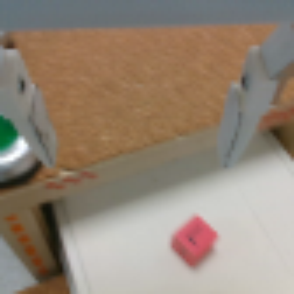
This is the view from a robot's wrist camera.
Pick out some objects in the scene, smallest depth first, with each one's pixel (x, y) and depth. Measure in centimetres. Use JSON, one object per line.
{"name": "pink cube", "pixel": [197, 236], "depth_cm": 38.9}
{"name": "white drawer", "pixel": [113, 236], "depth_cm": 41.2}

